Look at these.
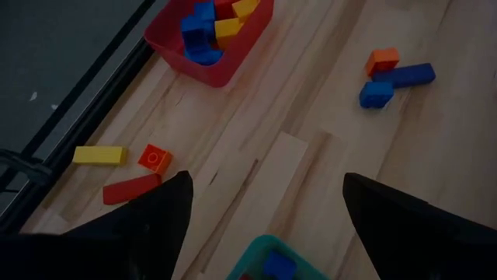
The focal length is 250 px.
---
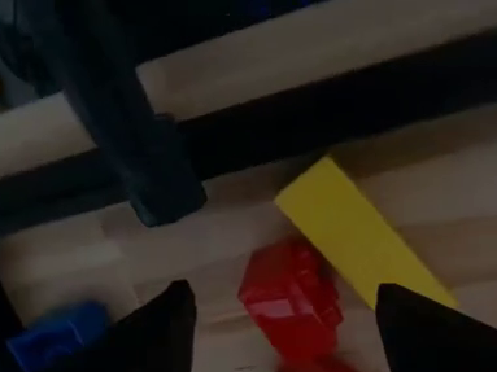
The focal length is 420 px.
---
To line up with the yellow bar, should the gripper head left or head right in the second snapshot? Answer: Right.
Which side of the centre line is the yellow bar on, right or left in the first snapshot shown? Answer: Left.
